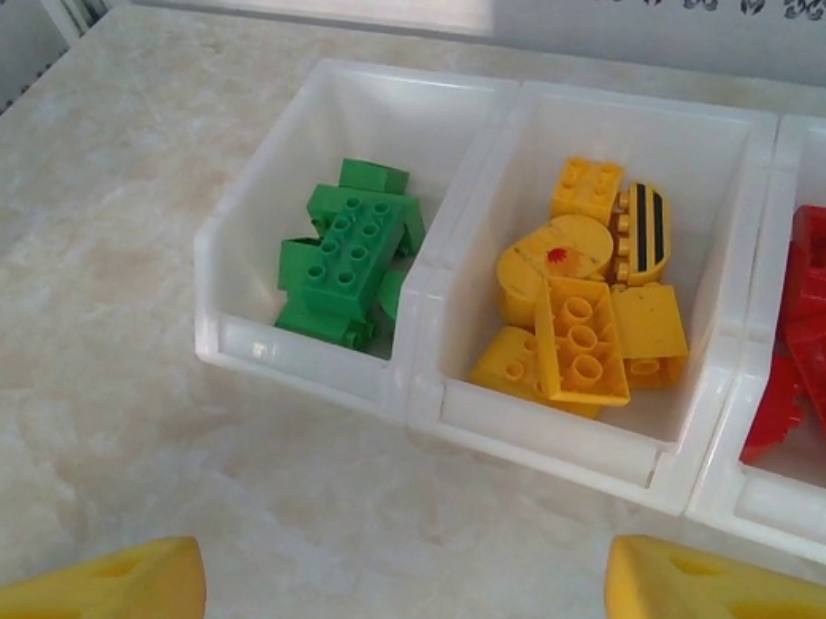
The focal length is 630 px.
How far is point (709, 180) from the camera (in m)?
0.314
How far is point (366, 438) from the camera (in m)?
0.318
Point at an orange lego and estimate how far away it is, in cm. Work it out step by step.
Position in the image: (577, 329)
Opposite edges: (539, 345), (618, 339)
Apparent size = sqrt((618 - 539)^2 + (345 - 339)^2) = 79 px
Physical size: about 3.6 cm
Distance = focal length * physical size / apparent size = 630 * 3.6 / 79 = 28.7 cm
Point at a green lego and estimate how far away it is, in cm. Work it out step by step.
Position in the image: (364, 175)
Opposite edges: (340, 171), (407, 182)
Apparent size = sqrt((407 - 340)^2 + (182 - 171)^2) = 68 px
Physical size: about 4.2 cm
Distance = focal length * physical size / apparent size = 630 * 4.2 / 68 = 38.9 cm
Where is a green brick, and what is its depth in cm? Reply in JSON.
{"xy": [326, 202], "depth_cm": 36.3}
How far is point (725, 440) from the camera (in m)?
0.230
